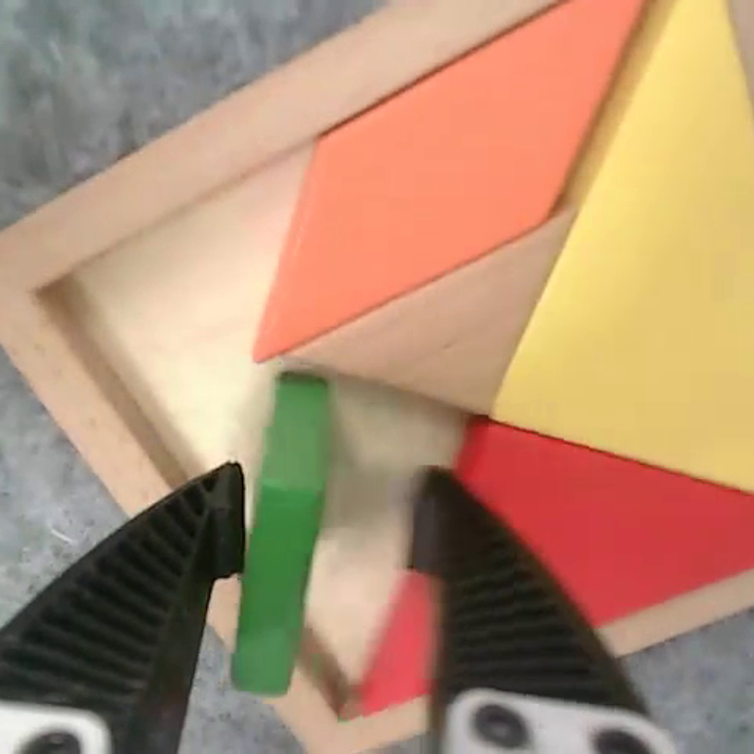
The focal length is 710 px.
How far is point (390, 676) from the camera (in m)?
0.14
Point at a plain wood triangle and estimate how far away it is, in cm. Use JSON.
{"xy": [443, 338], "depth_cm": 11.3}
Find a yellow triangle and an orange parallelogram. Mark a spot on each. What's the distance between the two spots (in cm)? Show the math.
Yellow triangle: at (665, 281), depth ≈ 10.7 cm
Orange parallelogram: at (443, 175), depth ≈ 10.4 cm
Gap across the image ≈ 3.7 cm
Depth gap = 10.7 − 10.4 = 0.3 cm
Distance = √(gap across the image² + depth gap²) = √(3.7² + 0.3²) = 3.7 cm
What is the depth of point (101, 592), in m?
0.09
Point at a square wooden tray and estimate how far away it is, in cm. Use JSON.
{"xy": [19, 299], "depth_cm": 11.6}
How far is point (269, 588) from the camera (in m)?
0.11
